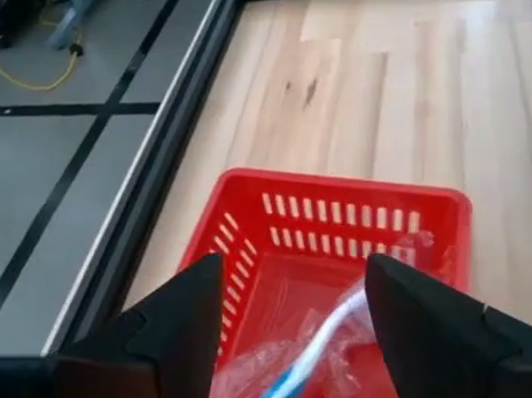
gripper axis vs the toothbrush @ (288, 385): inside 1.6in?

no

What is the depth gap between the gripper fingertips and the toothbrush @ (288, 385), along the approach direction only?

1.1in from the fingertips.

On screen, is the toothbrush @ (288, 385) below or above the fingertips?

In the photo, the toothbrush @ (288, 385) is below the fingertips.

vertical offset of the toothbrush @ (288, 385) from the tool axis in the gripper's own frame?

It's 2.4in down.

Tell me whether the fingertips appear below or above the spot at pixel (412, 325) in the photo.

The fingertips appear above the spot at pixel (412, 325) in the photo.

